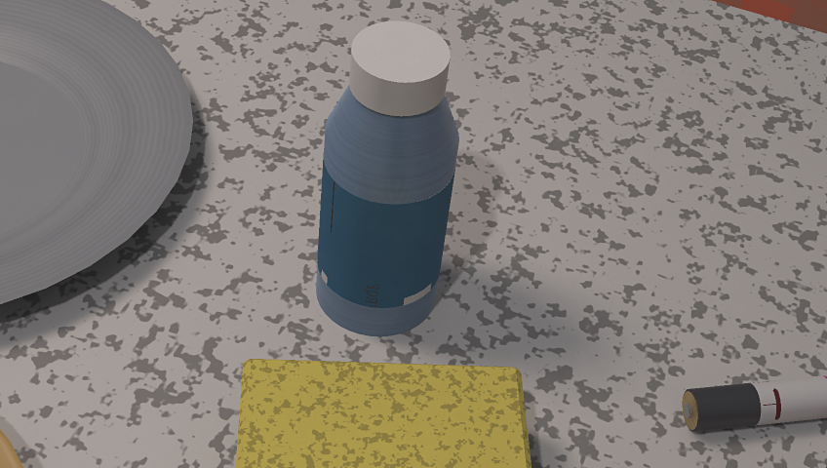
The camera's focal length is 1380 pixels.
**Question:** Tell me how far into the scene the battery located at (755,404) sits, measured from the camera. Use mm. No need to be exact. Answer in a sentence.
**Answer:** The estimated depth of the battery located at (755,404) from the camera is 455 mm.

**Question:** Please tell me the depth of the bottle located at (387,182) as seen from the camera. Use mm. No need to be exact. Answer in a sentence.
**Answer:** From the viewpoint of this photo, the bottle located at (387,182) is 426 mm away.

**Question:** What distance separates the point at (93,214) from the camera? Use mm. No need to be exact. Answer in a sentence.
**Answer:** The distance from the camera to the point at (93,214) is 490 mm.

